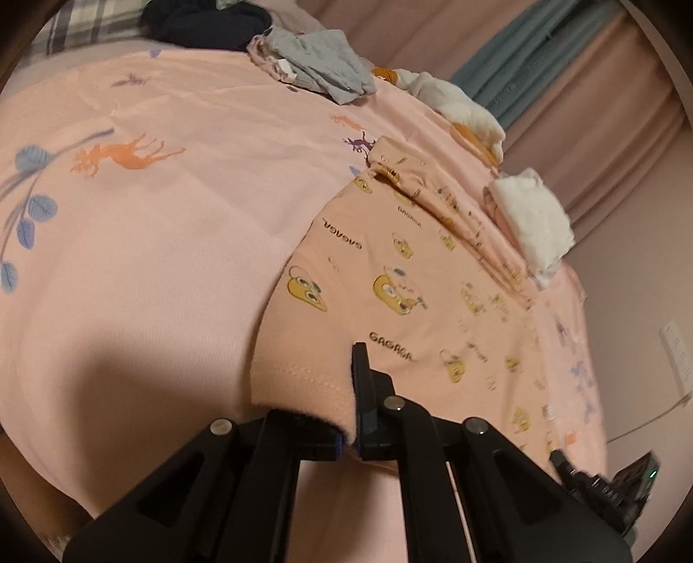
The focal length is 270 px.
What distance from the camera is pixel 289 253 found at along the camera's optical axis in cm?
14.7

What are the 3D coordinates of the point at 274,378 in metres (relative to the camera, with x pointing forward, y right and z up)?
(0.082, -0.024, -0.032)

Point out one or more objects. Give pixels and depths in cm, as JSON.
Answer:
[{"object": "grey garment", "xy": [320, 65], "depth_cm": 40.2}, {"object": "small peach garment", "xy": [390, 277], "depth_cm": 18.4}, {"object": "pink bedspread", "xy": [173, 242], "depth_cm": 10.8}]

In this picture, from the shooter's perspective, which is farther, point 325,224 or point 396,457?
point 325,224

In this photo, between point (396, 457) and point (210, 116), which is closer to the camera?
point (396, 457)

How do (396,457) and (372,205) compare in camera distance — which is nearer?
(396,457)

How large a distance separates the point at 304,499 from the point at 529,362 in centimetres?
29.1

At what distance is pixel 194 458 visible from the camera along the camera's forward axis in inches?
2.00

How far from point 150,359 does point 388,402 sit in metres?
0.088

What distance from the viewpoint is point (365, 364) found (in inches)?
3.94

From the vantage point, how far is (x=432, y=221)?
0.956 feet

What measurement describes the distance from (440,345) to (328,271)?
92 mm

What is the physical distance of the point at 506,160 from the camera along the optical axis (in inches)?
43.18

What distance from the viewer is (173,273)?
10.0 cm

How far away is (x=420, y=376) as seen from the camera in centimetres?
14.1

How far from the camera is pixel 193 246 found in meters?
0.114

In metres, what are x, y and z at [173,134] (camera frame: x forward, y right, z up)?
(0.149, -0.134, 0.115)

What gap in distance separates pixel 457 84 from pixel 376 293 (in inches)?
53.87
